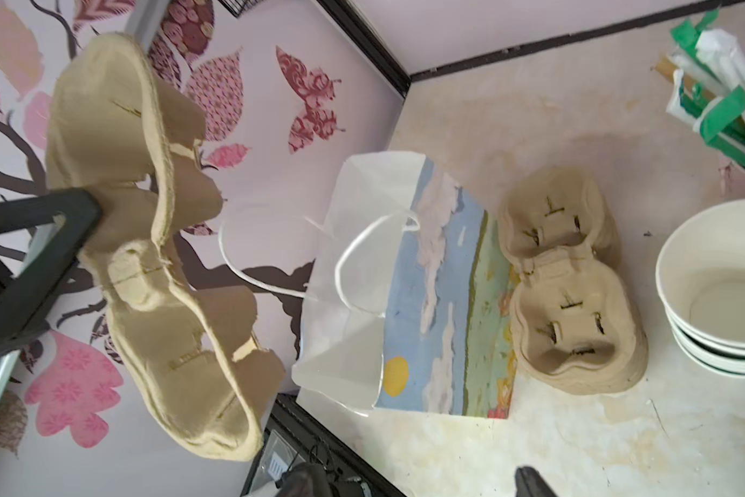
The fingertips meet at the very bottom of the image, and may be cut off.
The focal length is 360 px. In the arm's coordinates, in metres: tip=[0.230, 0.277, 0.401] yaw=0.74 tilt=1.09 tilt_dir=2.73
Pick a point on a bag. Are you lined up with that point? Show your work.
Bag: pixel (405, 336)
Spot straight below the gripper: (653, 489)
Gap right in the picture: about -0.117 m
Gap up in the picture: about 0.105 m
Picture right, in the arm's axes = (cos(yaw), sin(yaw)) = (cos(0.74), sin(0.74)) = (0.738, 0.674)
Picture up, in the arm's axes = (-sin(yaw), cos(yaw)) = (-0.674, 0.738)
Move = gap right * picture right + gap up * picture up = -0.117 * (0.738, 0.674) + 0.105 * (-0.674, 0.738) = (-0.157, -0.001) m
New position = tip + move = (0.230, 0.277) + (-0.157, -0.001) = (0.073, 0.276) m
Length of the move = sqrt((-0.157)^2 + (-0.001)^2) = 0.157 m
Lined up (within 0.02 m)? 0.157 >= 0.02, so no
